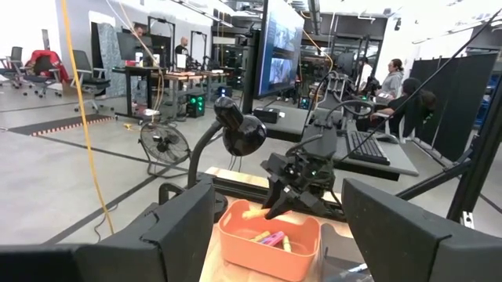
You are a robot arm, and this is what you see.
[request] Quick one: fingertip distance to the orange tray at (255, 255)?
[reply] 0.43m
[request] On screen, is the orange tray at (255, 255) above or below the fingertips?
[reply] below
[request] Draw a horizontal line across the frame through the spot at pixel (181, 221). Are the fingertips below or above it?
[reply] above
